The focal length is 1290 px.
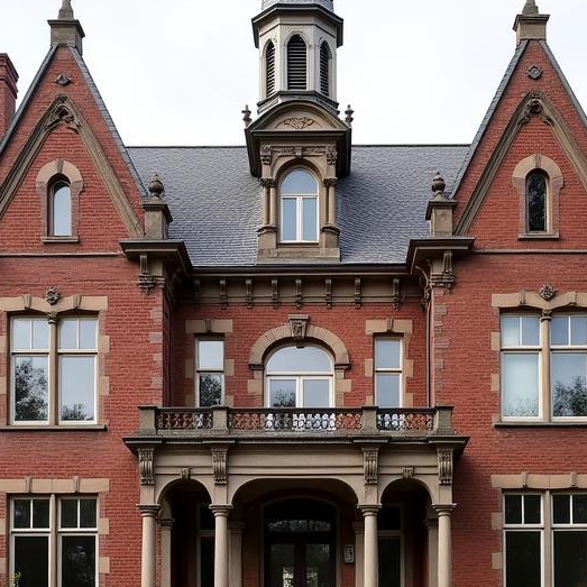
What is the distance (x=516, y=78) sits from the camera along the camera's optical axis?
30.7m

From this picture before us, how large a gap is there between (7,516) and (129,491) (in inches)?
110

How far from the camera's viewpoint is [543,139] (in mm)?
30214

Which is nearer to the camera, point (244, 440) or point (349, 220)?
point (244, 440)

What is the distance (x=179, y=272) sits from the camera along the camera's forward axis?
30344 millimetres

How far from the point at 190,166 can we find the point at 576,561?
49.5ft

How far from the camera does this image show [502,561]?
2852 centimetres

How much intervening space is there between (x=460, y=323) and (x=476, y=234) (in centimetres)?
216

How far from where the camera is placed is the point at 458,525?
28680mm

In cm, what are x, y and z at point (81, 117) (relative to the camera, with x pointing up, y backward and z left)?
(413, -3049, 497)

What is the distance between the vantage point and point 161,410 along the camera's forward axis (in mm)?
28103

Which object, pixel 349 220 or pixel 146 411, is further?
pixel 349 220

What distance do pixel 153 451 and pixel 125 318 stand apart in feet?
11.4

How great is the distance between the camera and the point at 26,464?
2900cm

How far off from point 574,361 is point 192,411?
877 cm

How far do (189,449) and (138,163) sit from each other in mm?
10993

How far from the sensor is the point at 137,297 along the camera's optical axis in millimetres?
29540

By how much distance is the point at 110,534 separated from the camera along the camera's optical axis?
28757 mm

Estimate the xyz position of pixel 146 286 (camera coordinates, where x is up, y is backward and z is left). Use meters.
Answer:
(0.15, -29.45, 3.34)

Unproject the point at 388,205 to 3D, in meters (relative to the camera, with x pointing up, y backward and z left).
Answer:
(2.27, -33.52, -2.47)
